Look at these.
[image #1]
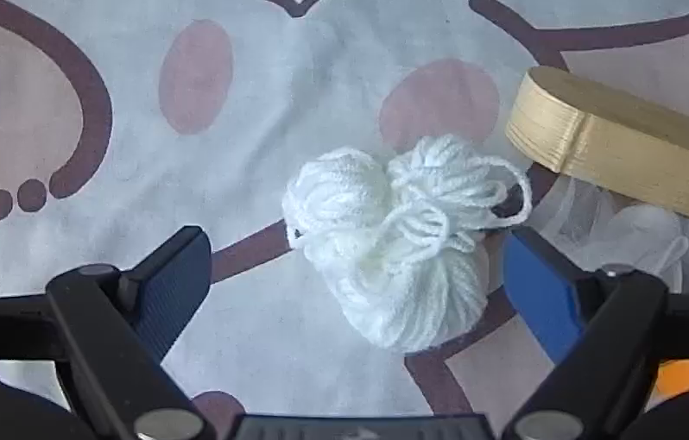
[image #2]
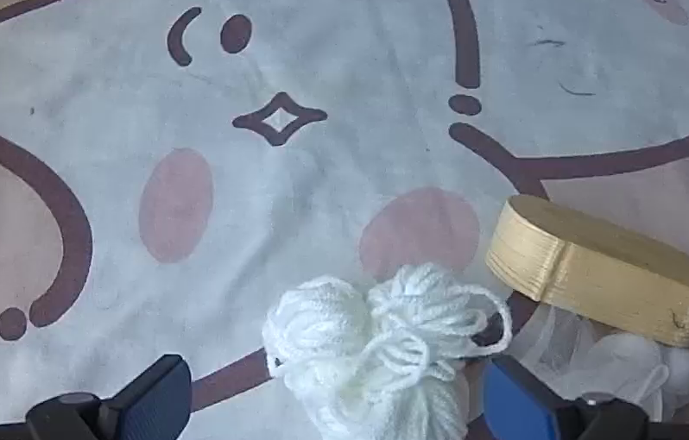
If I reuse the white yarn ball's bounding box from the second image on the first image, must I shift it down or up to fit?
up
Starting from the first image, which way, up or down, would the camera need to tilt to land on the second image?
up
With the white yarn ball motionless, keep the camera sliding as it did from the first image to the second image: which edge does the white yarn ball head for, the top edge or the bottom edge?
the bottom edge
